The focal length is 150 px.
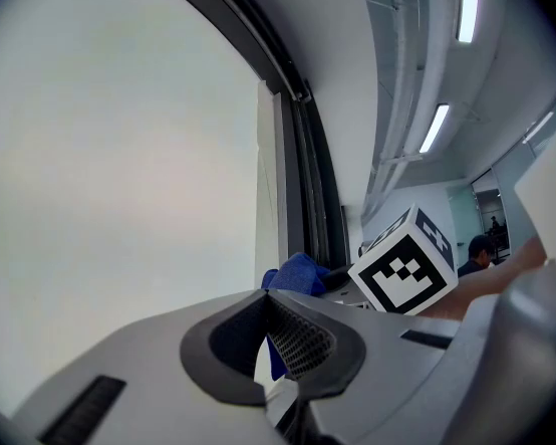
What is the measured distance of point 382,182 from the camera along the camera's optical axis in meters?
1.71

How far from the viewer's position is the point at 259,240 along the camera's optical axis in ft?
0.81

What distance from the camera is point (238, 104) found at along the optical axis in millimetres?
232

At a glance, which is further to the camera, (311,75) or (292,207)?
(311,75)

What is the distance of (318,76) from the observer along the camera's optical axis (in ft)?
1.27

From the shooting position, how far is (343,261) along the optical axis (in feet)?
0.93

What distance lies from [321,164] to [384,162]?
139.3 centimetres

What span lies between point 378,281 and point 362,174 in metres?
1.22

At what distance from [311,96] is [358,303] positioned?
1.706ft

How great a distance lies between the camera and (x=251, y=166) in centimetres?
25.0

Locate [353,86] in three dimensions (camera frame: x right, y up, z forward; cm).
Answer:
(29.3, 49.6, 41.5)

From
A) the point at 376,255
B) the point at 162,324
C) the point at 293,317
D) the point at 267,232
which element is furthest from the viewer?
the point at 267,232

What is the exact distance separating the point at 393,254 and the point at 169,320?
0.14m

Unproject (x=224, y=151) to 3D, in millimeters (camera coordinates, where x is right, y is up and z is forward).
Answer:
(-78, 104, 199)

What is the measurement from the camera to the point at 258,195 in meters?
0.26

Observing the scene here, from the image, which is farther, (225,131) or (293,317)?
(225,131)

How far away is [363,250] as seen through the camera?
0.16 meters

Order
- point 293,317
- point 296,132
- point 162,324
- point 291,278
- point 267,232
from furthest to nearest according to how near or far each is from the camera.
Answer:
point 296,132, point 267,232, point 291,278, point 293,317, point 162,324

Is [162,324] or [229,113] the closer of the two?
[162,324]

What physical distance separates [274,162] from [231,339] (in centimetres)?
33.1

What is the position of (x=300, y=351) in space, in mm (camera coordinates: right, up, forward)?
(14, -75, 74)

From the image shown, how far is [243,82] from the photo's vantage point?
0.25 m

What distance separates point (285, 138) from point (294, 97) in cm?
13.0
